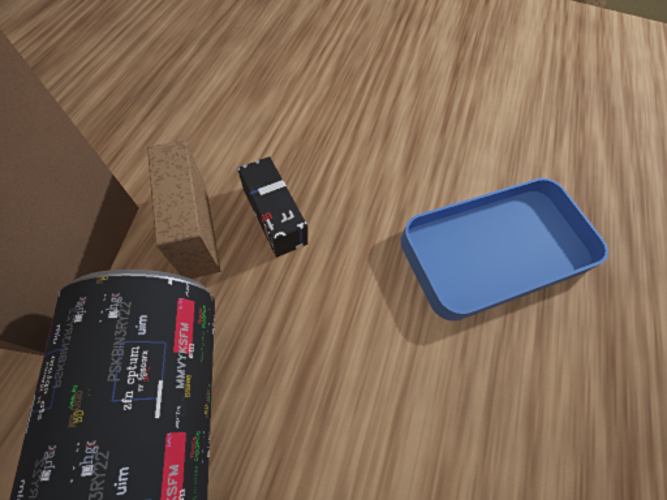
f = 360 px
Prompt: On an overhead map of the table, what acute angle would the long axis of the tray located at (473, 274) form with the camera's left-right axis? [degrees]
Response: ~20°

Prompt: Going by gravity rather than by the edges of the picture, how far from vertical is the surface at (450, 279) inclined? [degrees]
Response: ~90°

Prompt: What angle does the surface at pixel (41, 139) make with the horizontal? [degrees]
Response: ~90°

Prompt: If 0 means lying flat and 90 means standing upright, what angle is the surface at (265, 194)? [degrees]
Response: ~0°

